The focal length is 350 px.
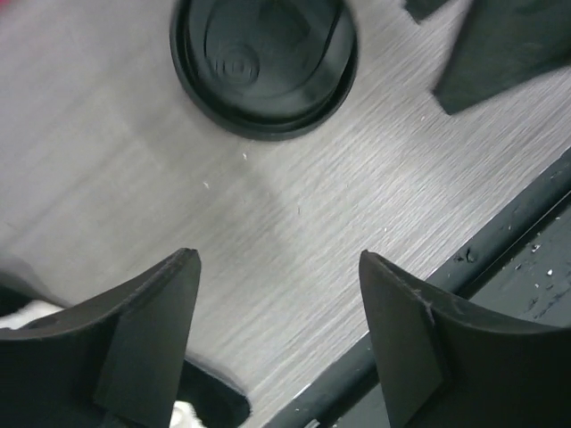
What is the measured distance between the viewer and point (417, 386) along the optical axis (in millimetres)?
86

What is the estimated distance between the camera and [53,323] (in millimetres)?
73

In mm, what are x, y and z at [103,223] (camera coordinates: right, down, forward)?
(-127, 5, 242)

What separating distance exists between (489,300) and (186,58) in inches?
12.07

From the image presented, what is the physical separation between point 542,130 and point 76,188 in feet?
1.229

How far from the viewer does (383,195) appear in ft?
0.914

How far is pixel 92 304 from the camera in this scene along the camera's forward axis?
0.088m

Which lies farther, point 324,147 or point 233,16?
point 324,147

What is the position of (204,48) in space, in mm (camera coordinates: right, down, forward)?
(-35, -71, 147)

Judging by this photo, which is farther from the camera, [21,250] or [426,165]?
[426,165]

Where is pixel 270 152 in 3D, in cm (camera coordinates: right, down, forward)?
(-1.2, -4.6, 25.9)

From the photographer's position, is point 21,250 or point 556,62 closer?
point 556,62

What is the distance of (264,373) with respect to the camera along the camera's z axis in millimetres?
275

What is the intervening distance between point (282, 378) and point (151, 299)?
21.6 cm

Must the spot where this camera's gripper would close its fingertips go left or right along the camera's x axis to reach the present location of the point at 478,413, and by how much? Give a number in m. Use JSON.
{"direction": "right", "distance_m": 0.039}

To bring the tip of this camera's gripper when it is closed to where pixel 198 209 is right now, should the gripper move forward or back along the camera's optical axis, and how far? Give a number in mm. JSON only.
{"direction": "forward", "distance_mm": 104}

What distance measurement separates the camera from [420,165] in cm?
28.2

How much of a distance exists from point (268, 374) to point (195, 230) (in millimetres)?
128

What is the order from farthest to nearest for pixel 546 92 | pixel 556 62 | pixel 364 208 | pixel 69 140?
pixel 546 92, pixel 364 208, pixel 69 140, pixel 556 62

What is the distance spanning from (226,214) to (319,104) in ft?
0.408

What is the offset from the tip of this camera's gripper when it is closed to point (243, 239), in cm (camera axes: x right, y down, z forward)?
(-2.9, -0.1, 11.2)

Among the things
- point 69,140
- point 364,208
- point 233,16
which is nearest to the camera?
point 233,16

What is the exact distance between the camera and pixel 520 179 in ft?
0.988

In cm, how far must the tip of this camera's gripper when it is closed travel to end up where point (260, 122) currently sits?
6.3

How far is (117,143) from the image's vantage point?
9.40 inches

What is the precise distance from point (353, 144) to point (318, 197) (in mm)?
49

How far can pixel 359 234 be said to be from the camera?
0.912 feet
